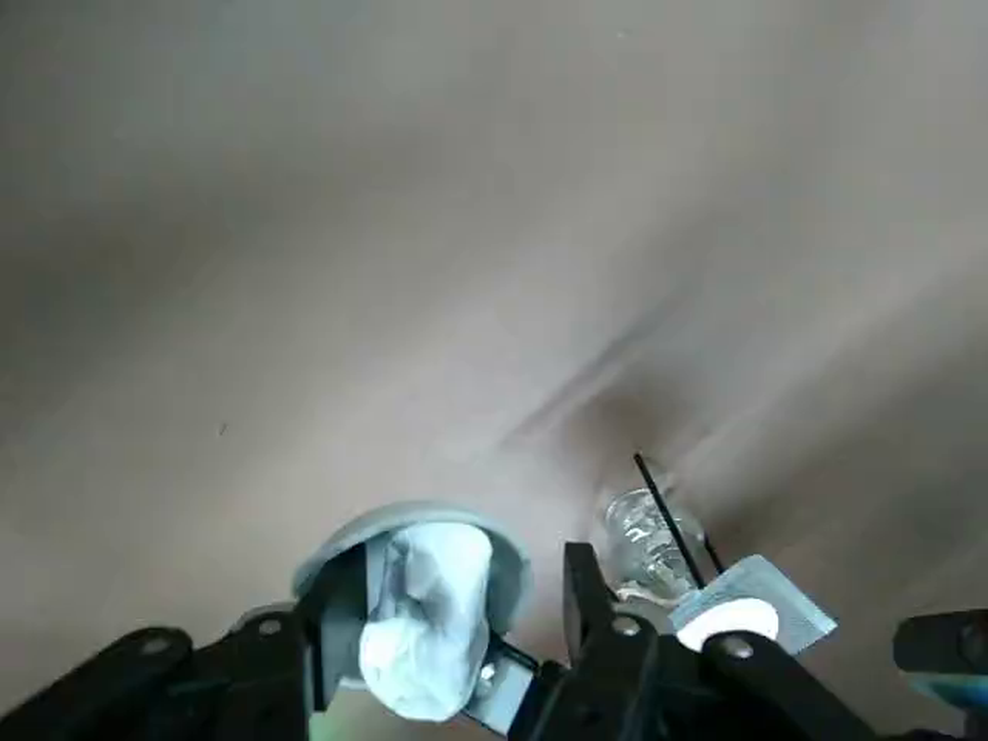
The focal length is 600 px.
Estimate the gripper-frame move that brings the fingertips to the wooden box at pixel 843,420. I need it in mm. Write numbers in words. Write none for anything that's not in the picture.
none
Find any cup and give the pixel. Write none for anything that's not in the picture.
505,579
